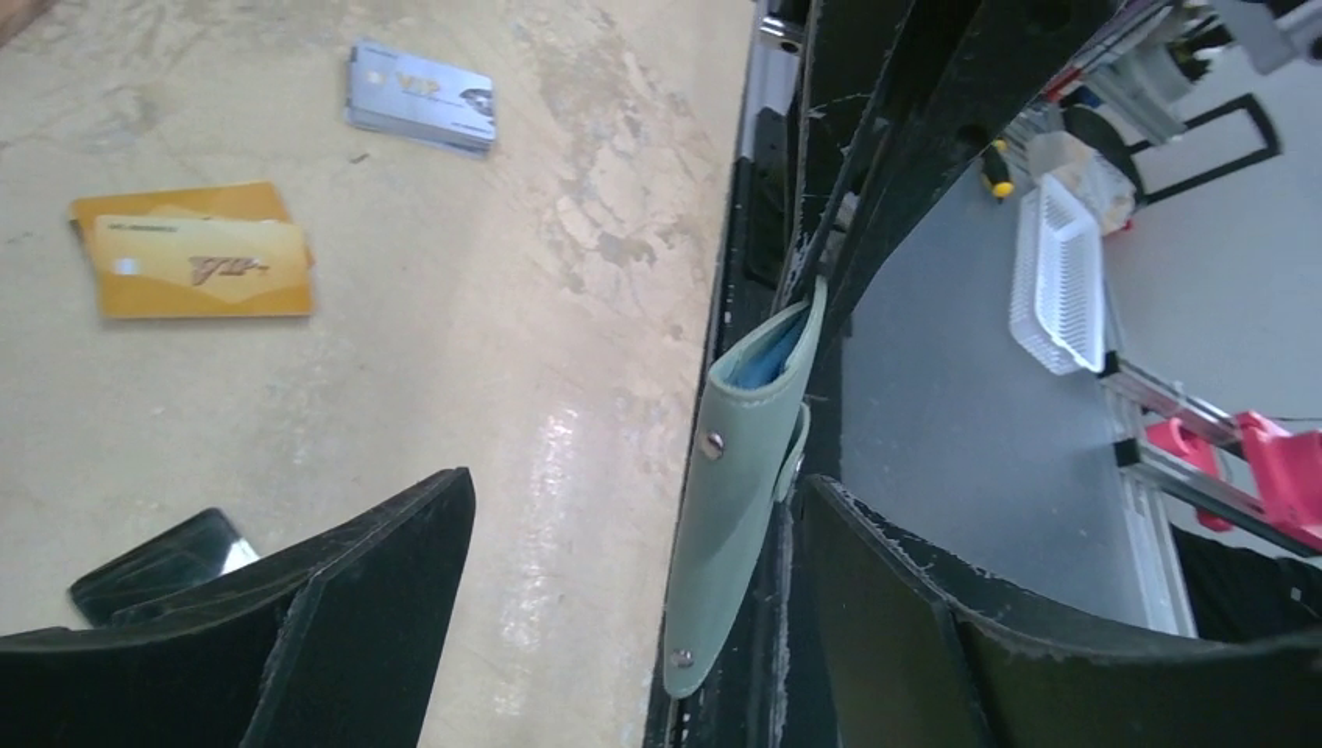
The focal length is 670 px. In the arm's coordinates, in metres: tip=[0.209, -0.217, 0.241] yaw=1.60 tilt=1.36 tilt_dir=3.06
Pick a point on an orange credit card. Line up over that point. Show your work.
Orange credit card: at (181, 265)
Going straight down, the gripper lands at: (427, 622)
Offset right in the picture ≈ -0.146 m
Offset up in the picture ≈ 0.151 m
Picture right, in the arm's axes = (cos(yaw), sin(yaw)) = (cos(1.60), sin(1.60)) = (-0.029, 1.000)
Picture up, in the arm's axes = (-sin(yaw), cos(yaw)) = (-1.000, -0.029)
Move = offset right × picture right + offset up × picture up = -0.146 × (-0.029, 1.000) + 0.151 × (-1.000, -0.029) = (-0.147, -0.150) m
New position = tip + move = (0.209, -0.217) + (-0.147, -0.150) = (0.062, -0.367) m
Distance to move = √((-0.147)² + (-0.150)²) = 0.210 m
Lined up before the move (within 0.02 m)? 0.210 ≥ 0.02, so no
